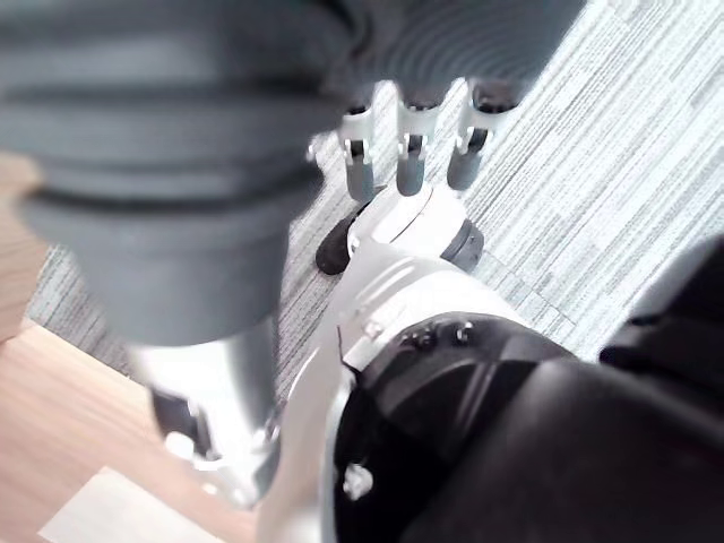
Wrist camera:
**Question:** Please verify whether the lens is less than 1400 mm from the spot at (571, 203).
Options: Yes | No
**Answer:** Yes

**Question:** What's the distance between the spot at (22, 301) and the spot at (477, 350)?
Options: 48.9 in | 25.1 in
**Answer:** 25.1 in

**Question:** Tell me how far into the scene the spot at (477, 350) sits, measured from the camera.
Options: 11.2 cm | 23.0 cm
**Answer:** 11.2 cm

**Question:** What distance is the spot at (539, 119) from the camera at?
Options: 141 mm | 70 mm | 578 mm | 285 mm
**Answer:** 578 mm

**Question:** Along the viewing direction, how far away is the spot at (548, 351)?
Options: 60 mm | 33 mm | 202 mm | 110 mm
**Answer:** 110 mm

